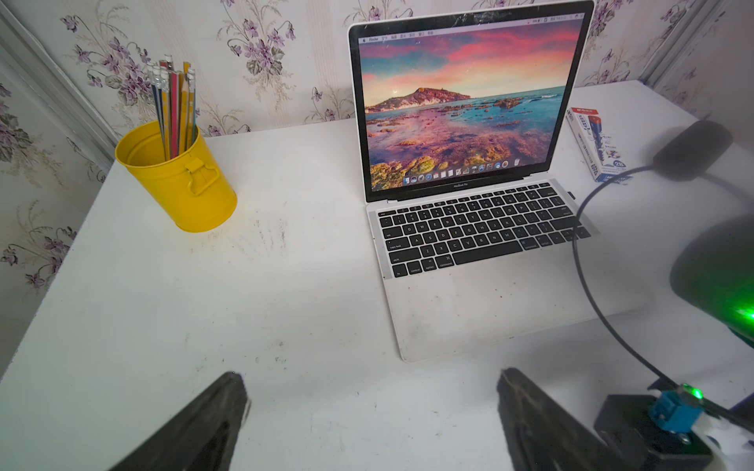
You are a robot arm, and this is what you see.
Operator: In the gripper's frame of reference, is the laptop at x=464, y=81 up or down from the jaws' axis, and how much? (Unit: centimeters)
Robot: 9.7 centimeters up
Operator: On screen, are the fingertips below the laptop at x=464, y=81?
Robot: yes
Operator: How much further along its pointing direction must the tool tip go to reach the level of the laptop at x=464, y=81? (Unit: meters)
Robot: around 0.313 meters
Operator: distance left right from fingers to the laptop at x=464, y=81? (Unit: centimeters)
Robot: 11.5 centimeters to the right
